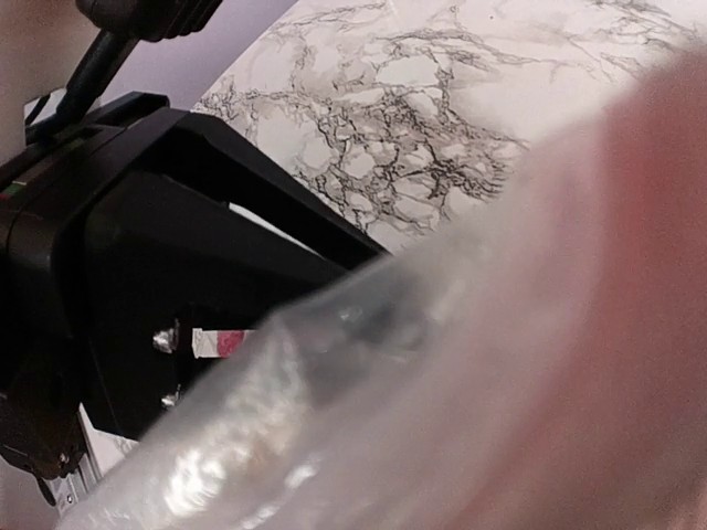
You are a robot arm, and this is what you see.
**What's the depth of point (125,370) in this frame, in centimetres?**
6.5 cm

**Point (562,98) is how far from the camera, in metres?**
0.213 m

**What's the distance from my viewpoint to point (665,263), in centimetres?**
15.1 cm

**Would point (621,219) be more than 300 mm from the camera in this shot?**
nope

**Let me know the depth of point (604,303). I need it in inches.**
6.4 in

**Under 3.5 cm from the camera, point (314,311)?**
nope

